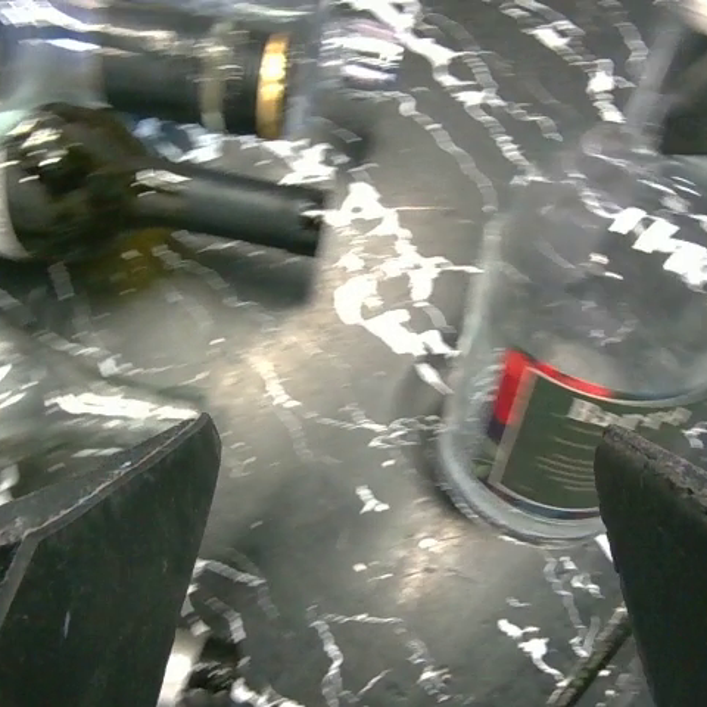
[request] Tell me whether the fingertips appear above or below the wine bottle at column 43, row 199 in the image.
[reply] Below.
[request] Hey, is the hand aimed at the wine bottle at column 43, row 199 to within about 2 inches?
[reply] No.
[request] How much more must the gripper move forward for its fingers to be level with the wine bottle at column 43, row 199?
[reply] 11.5 centimeters.
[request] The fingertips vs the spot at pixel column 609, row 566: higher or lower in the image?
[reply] Higher.
